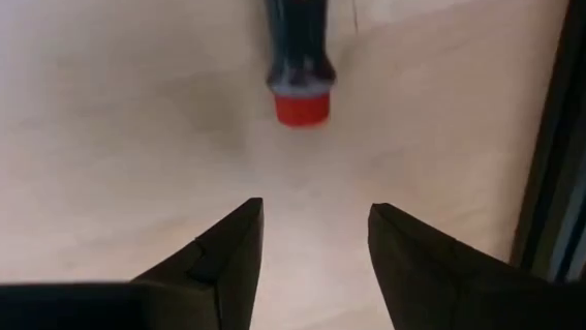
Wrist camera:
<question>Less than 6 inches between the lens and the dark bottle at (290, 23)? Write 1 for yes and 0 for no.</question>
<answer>1</answer>
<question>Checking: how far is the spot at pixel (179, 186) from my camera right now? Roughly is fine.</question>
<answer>About 5 inches</answer>
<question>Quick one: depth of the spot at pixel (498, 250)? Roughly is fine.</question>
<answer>About 7 inches</answer>
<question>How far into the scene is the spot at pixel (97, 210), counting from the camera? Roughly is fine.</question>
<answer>About 4 inches</answer>
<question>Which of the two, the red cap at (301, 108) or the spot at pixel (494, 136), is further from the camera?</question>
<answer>The spot at pixel (494, 136)</answer>
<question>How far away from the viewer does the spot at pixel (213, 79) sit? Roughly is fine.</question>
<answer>About 4 inches</answer>
